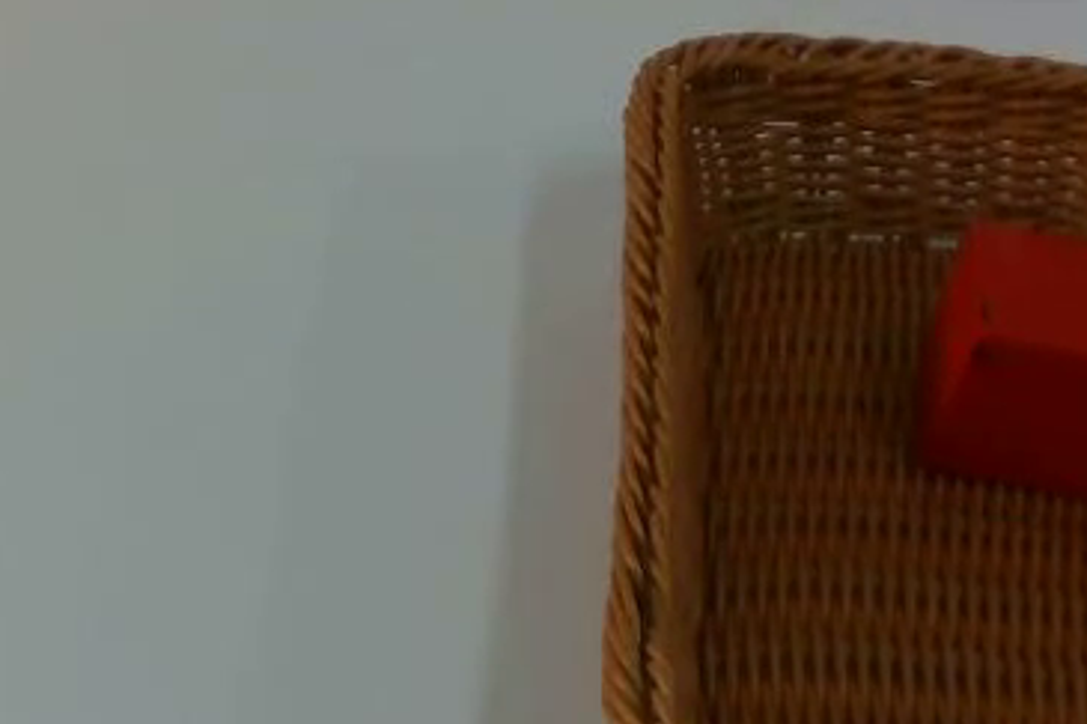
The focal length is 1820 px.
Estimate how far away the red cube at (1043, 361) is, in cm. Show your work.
True span ≈ 6.9 cm
Opposite edges: (1022, 483), (1065, 237)
Apparent span = √((1065 - 1022)² + (483 - 237)²) = 250 px
Depth = focal length · true span / apparent span = 1820 · 6.9 / 250 = 50.2 cm
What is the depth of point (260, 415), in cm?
56.9
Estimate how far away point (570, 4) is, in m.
0.715
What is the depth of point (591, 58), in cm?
69.2
